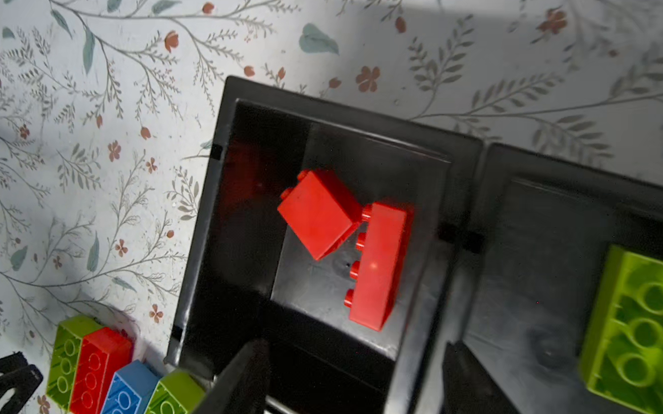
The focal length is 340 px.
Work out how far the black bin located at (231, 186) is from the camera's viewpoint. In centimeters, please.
17.7 cm
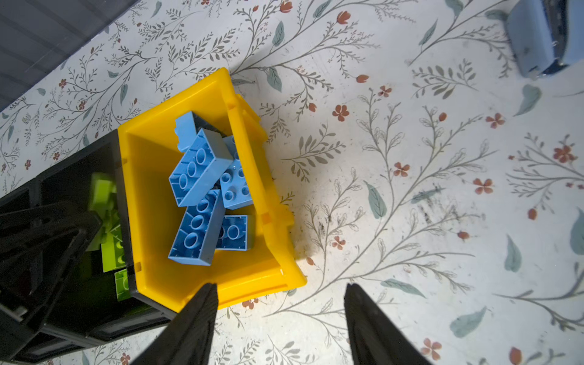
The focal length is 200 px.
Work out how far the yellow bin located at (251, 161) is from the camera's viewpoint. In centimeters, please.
15.4 cm
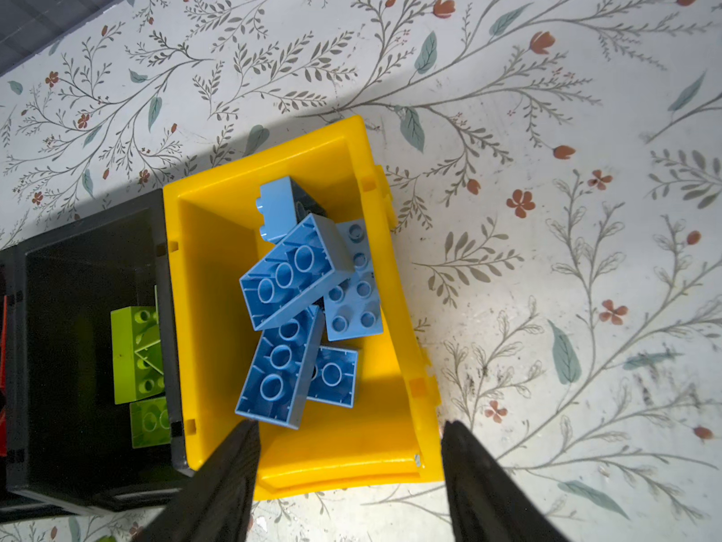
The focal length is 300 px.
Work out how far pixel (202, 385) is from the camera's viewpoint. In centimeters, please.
15.6 cm
